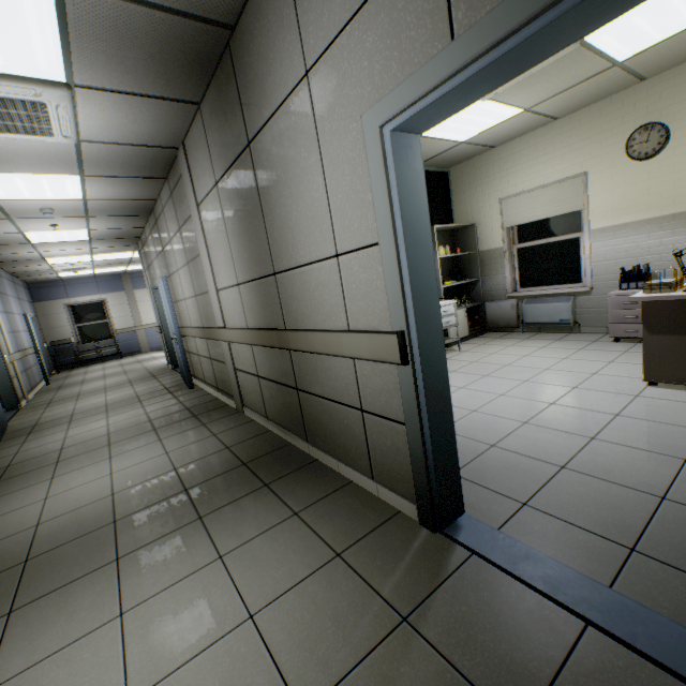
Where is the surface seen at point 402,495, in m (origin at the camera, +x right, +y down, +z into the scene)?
(0.37, 0.94, 2.12)

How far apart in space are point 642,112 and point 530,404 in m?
4.29

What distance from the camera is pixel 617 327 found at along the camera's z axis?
4.71 metres

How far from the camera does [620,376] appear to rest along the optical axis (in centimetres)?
360

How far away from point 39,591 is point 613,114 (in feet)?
24.9

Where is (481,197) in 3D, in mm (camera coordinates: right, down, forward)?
(2596, -2716, 6414)

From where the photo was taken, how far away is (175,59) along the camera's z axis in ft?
8.51

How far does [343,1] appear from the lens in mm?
1587

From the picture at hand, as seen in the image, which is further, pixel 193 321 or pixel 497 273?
pixel 497 273

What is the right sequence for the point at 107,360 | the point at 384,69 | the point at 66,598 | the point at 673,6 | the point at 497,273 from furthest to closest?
the point at 107,360 → the point at 497,273 → the point at 673,6 → the point at 66,598 → the point at 384,69

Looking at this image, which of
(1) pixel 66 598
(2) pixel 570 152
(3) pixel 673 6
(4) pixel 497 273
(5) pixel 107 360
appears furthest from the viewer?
(5) pixel 107 360

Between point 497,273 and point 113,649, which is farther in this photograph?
point 497,273

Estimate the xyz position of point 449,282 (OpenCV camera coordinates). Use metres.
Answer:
(2.00, -1.14, 6.43)

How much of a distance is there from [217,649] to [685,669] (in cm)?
171

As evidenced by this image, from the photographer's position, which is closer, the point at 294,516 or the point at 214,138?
the point at 294,516

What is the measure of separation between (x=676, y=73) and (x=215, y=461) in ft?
22.5

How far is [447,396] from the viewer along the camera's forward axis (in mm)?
1852

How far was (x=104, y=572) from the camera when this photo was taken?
204 cm

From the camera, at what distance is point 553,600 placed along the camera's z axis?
1.42m

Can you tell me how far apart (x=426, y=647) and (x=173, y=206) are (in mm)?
5593

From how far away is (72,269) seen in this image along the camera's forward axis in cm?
1056

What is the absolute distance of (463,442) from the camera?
2824 mm

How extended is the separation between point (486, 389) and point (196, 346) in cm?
467
